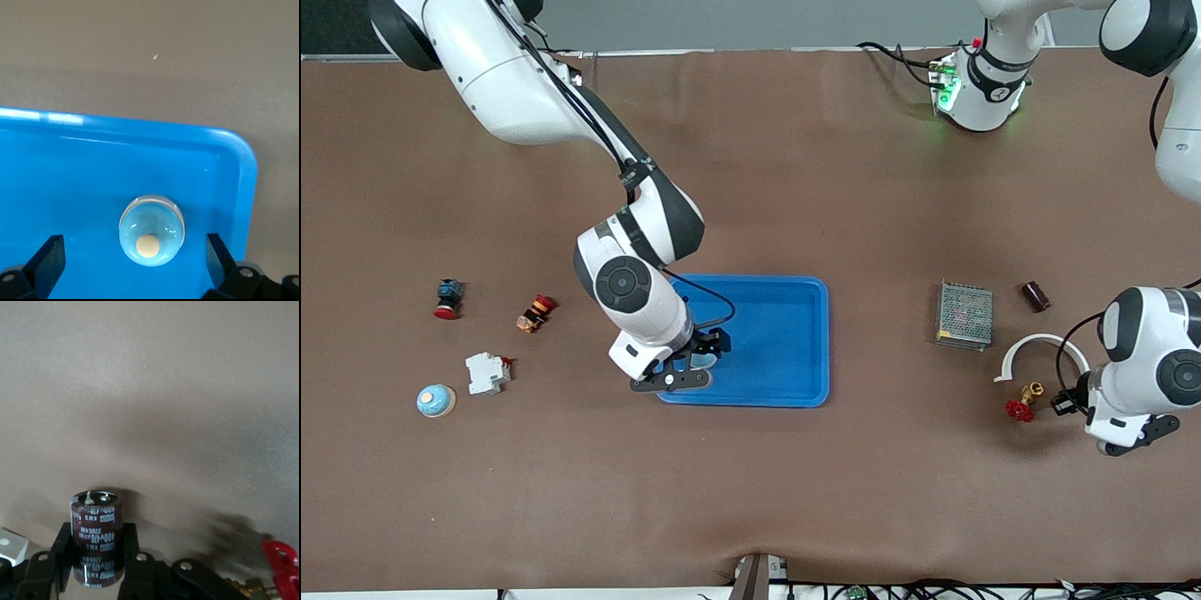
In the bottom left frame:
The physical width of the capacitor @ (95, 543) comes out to 0.028 m.
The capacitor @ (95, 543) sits 0.135 m from the camera.
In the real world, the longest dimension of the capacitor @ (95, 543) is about 0.054 m.
